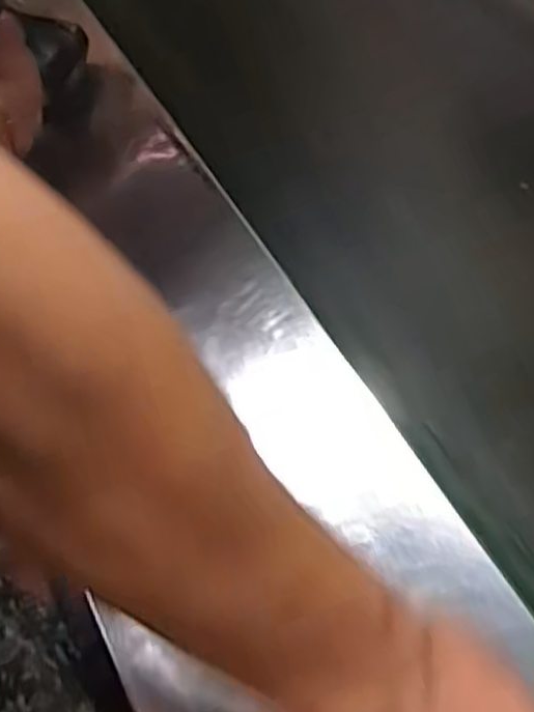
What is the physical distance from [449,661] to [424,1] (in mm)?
692

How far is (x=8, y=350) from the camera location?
16.7 centimetres

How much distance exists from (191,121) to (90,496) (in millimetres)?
796

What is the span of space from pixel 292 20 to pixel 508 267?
40.3 centimetres

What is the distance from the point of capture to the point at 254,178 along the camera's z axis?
2.818 feet

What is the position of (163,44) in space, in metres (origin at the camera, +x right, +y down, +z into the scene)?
(-0.143, -0.430, 0.915)

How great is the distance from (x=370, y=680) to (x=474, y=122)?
628mm

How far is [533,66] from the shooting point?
0.727m

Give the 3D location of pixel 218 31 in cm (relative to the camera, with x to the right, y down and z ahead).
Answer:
(-6.5, -43.9, 89.7)

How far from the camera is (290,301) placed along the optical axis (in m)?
0.552

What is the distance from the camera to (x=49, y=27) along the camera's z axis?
1.939 ft

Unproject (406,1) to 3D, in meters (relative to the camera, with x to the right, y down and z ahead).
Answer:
(0.166, -0.417, 0.779)

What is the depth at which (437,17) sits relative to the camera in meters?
0.756

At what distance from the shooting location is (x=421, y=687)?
31.3 cm

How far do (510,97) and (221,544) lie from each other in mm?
677

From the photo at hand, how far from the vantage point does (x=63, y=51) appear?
1.992 feet

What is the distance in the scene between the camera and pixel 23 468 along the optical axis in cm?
18.7
